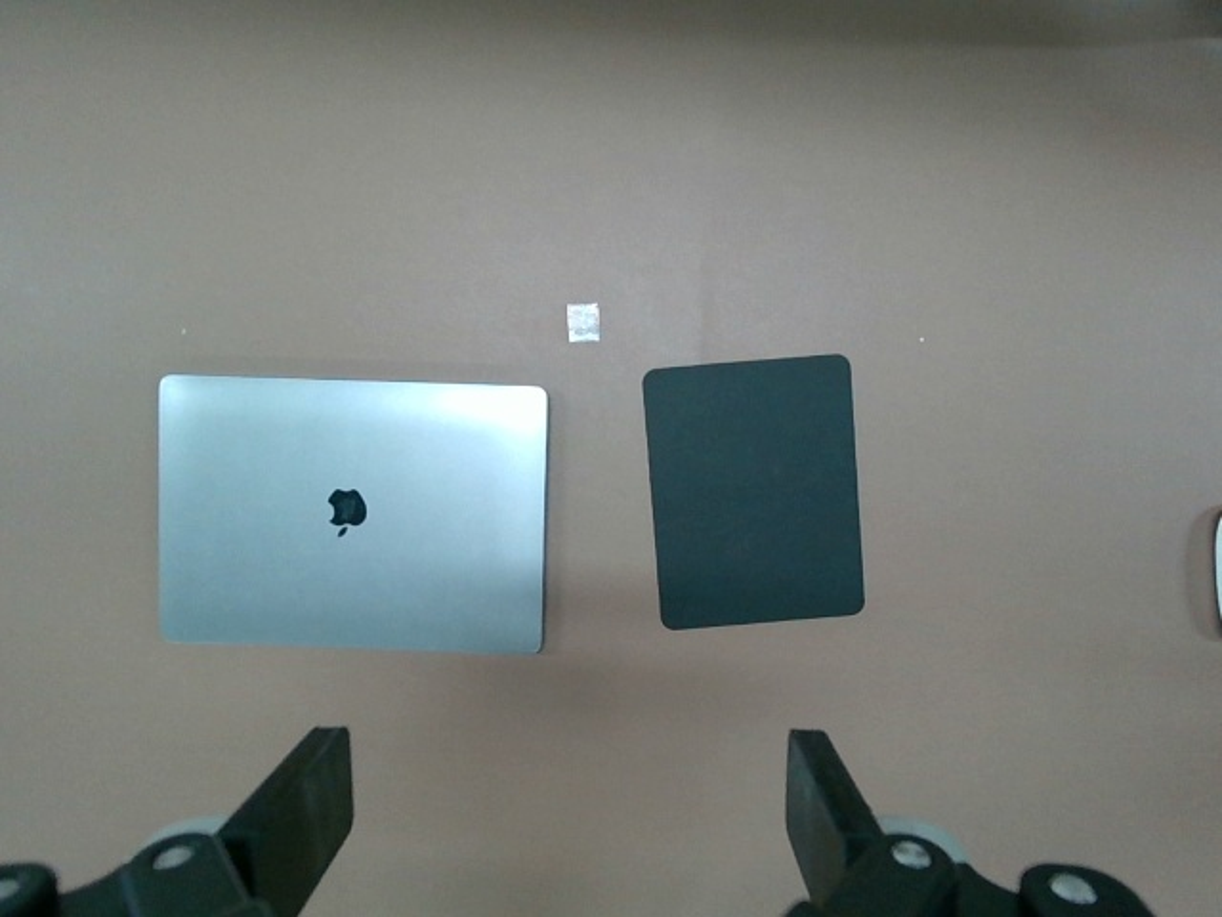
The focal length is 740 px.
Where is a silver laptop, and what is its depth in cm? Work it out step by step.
Pixel: (340, 514)
Edges: (159, 508), (543, 520)
Apparent size = √((543 − 159)² + (520 − 508)²) = 384 px
True size ≈ 30.2 cm
Depth = focal length × true size ÷ apparent size = 740 × 30.2 ÷ 384 = 58.2 cm
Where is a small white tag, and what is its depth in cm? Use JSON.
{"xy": [583, 314], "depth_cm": 57.8}
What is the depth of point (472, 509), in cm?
57.6
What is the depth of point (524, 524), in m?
0.576
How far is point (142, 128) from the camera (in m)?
0.569
